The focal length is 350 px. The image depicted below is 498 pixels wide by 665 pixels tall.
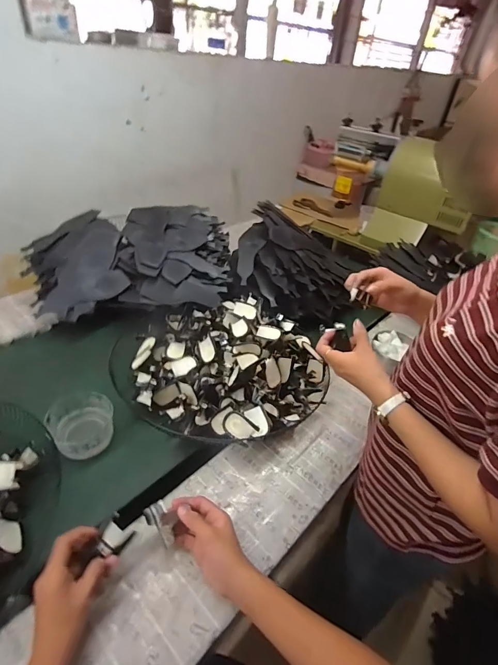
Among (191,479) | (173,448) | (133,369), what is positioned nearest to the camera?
(191,479)

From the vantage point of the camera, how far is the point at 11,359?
85.8 centimetres

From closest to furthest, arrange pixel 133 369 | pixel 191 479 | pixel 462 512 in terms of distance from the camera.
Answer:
pixel 462 512
pixel 191 479
pixel 133 369

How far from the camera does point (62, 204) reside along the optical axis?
74.74 inches

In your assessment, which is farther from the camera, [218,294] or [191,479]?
[218,294]

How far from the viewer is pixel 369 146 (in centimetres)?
151.6

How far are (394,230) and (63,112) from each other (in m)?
1.637

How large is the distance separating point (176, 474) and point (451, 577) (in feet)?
4.161

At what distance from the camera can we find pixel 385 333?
921 mm

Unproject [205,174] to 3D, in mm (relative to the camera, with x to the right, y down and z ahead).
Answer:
(-303, -1112, 2472)

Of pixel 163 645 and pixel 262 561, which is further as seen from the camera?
pixel 262 561

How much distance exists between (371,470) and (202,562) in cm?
31.0

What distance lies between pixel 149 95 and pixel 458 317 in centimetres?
205.9

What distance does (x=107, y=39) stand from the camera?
1.646 metres

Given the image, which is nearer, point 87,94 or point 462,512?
point 462,512

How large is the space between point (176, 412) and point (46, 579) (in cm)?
33.6

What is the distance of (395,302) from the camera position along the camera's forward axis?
0.599m

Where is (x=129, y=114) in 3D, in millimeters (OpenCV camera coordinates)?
(-638, -1164, 1878)

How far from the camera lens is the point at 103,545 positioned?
45.3 cm

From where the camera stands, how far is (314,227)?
65.76 inches

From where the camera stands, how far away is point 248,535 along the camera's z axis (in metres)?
0.566

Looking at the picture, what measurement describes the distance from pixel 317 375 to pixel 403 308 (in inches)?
9.89

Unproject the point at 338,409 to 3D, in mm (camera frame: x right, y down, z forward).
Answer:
(199, 171, 783)
